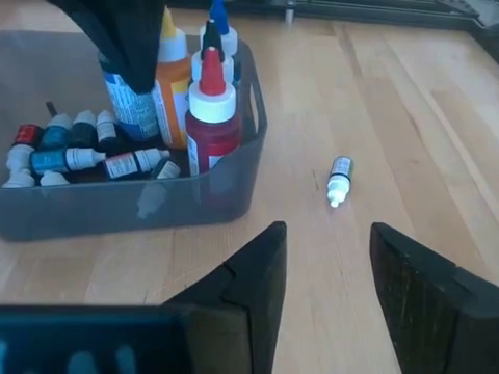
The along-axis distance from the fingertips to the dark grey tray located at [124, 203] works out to 0.092 m.
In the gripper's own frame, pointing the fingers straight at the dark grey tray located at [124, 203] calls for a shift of 0.119 m left and 0.026 m down.
